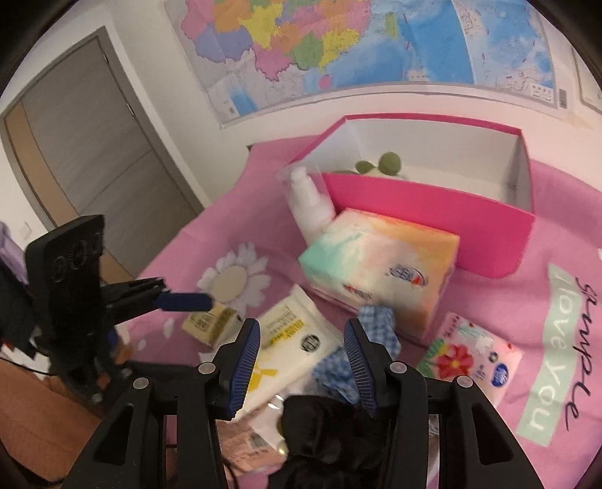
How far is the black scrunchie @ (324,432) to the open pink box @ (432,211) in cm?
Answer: 18.5
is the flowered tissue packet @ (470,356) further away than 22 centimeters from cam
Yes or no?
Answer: no
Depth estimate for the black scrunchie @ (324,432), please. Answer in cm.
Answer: 11.1
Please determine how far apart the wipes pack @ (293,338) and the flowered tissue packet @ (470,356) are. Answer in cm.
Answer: 14.5
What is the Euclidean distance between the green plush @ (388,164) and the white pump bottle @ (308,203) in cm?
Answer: 11.0
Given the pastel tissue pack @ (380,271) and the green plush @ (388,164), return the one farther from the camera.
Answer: green plush
